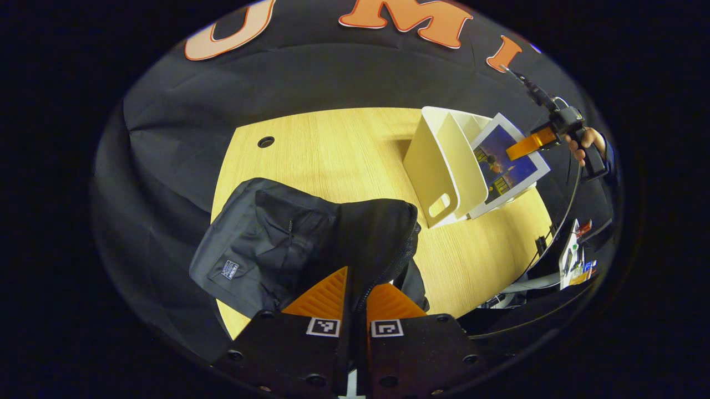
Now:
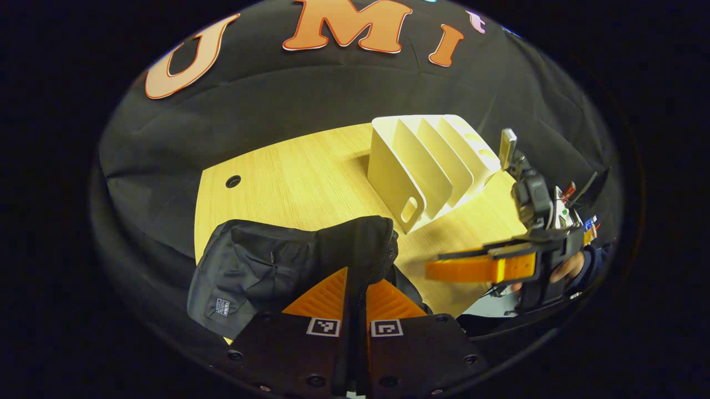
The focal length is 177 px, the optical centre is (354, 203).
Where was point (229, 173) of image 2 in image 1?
[263, 134]
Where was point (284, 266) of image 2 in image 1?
[301, 237]
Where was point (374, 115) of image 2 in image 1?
[423, 103]
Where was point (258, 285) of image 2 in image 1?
[271, 252]
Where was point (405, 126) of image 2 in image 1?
[454, 121]
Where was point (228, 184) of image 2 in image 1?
[261, 143]
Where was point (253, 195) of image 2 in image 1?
[284, 158]
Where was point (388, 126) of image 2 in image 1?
[437, 117]
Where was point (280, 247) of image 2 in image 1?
[302, 216]
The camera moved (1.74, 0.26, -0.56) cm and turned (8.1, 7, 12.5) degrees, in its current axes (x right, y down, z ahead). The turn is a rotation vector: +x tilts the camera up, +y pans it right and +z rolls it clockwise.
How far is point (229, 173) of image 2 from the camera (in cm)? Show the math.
Same point in image 1: (263, 134)
Lens distortion: too large to triangulate
Estimated depth: about 49.4 cm
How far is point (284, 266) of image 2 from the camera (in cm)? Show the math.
Same point in image 1: (301, 237)
Lens distortion: too large to triangulate
Estimated depth: about 27.9 cm
